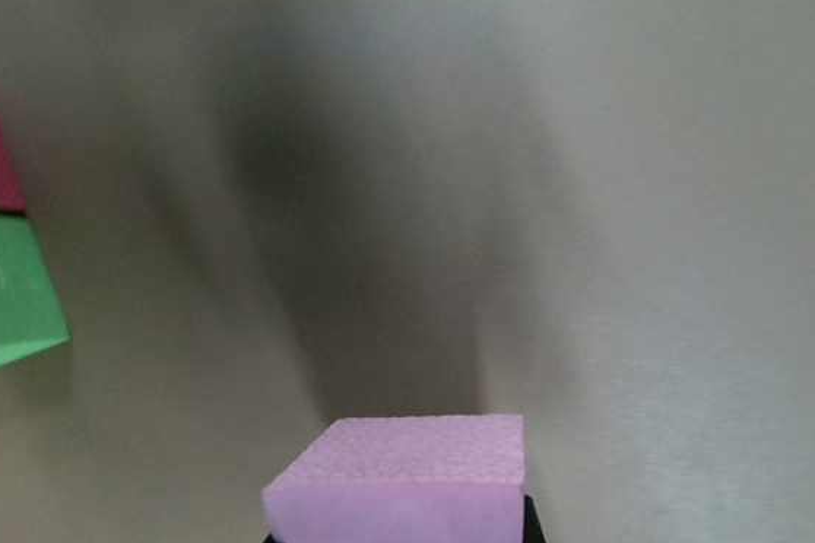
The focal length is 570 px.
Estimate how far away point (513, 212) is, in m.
0.23
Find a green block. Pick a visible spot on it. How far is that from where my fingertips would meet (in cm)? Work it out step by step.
Where the fingertips would meet: pixel (413, 520), depth ≈ 16.4 cm
Green block: pixel (24, 323), depth ≈ 24.3 cm
Ahead = object depth − fingertip depth = 24.3 − 16.4 = 7.9 cm
Right of the fingertips ≈ -17.4 cm
Down from the fingertips ≈ -5.6 cm
Distance = √(ahead² + right² + down²) = √(7.9² + (-17.4)² + (-5.6)²) = 19.9 cm
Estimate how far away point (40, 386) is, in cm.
26.9
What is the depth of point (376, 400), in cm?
24.5
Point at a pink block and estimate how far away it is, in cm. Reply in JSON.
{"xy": [0, 194], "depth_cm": 25.3}
